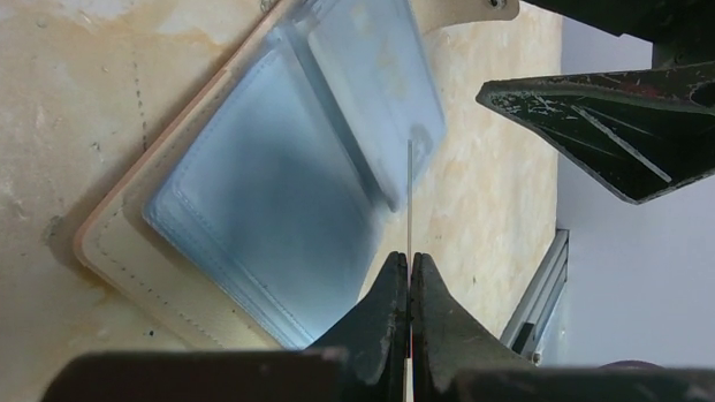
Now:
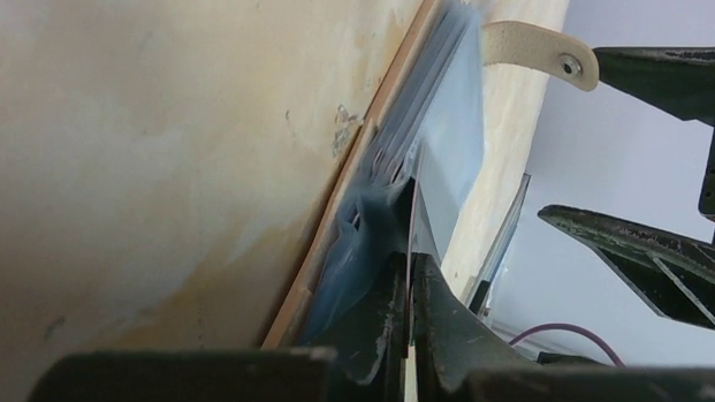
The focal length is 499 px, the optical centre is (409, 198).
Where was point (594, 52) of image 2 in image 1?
out of view
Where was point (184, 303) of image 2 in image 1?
[117, 34]
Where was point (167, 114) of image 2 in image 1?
out of view
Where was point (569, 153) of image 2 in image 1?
[600, 201]
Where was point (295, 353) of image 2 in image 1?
on the gripper
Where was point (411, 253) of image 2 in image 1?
moved
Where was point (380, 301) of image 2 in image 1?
on the gripper
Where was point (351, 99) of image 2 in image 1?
out of view
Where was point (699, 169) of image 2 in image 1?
out of view
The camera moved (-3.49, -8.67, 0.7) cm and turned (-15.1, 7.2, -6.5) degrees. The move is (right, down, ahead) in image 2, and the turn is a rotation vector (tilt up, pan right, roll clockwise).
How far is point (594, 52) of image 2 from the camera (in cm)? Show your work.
In image 1: out of view, so can't triangulate
Depth by eye ≈ 17.4 cm
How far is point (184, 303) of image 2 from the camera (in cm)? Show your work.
In image 1: (117, 34)
Lens distortion: small
With the camera's turn undone = (117, 34) rotated by (15.1, -7.2, 6.5) degrees = (4, -203)
Disparity in y = -203 - 303 = -506 px
Pixels from centre = -203 - 198 = -401 px
Depth = (focal length · move down - pixels from centre · move ahead) / disparity = (499 · (-8.67) - (-401) · 0.7) / (-506) = (-4326.33 - (-280.7)) / (-506) = -4045.63 / (-506) = 8.0 cm
